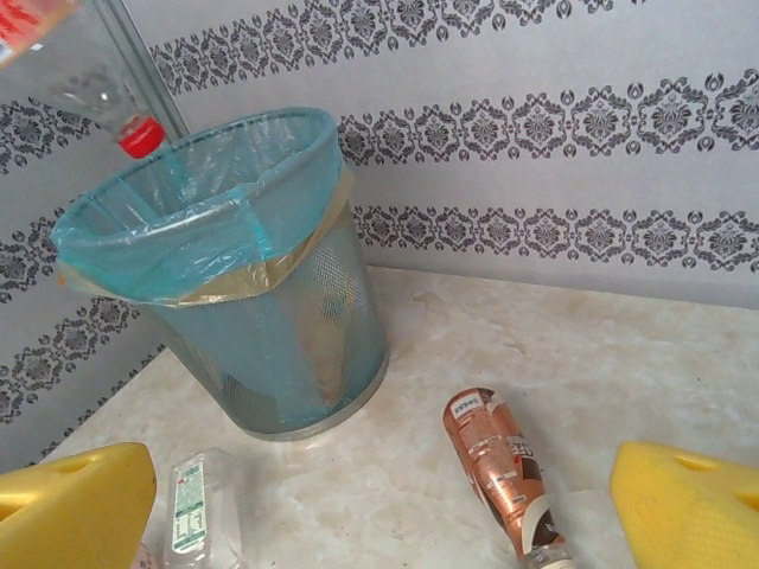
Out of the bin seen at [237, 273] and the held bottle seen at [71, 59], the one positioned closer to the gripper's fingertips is the held bottle.
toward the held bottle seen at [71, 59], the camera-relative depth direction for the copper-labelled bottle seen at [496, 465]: closer
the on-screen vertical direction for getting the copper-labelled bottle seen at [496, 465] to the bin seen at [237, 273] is up
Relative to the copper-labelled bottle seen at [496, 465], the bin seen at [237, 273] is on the left in the image.
